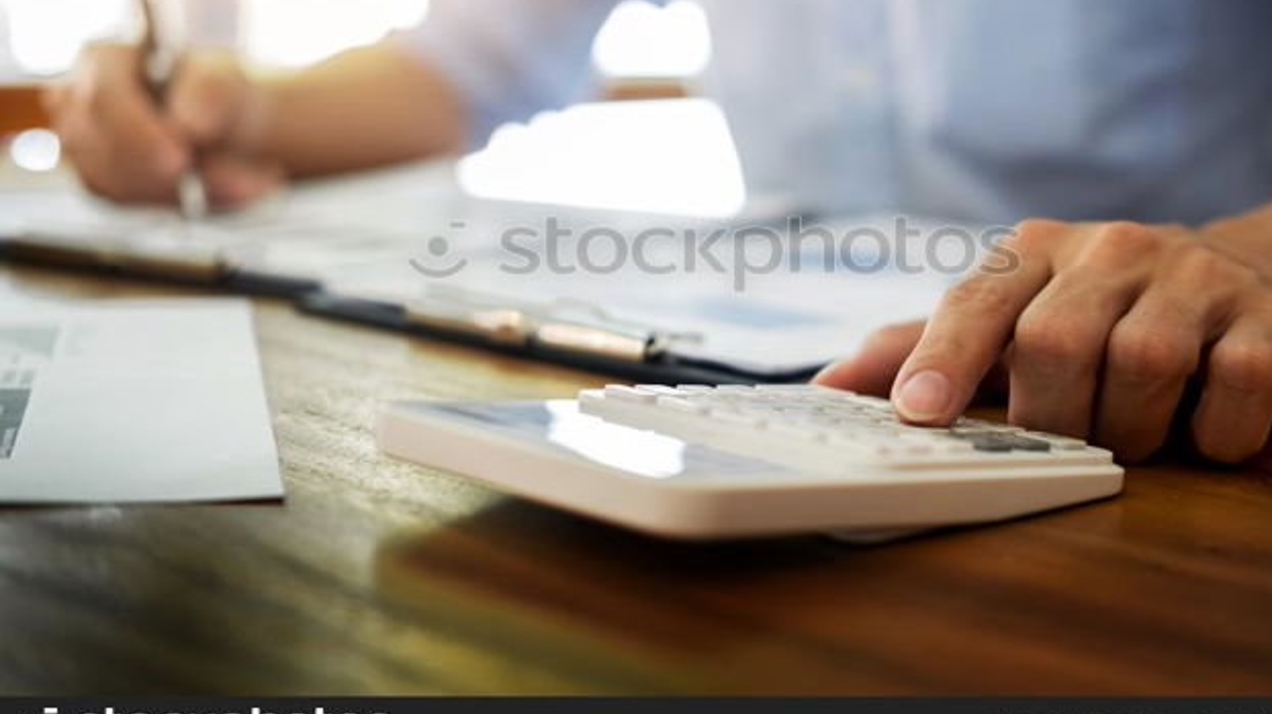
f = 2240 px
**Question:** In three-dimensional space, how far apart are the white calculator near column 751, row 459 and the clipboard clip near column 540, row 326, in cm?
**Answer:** 18.9

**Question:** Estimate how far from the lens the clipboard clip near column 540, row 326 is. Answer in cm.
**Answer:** 72.9

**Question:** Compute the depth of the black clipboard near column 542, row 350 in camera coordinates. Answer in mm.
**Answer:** 728

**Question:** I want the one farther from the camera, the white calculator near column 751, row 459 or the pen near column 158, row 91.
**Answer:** pen

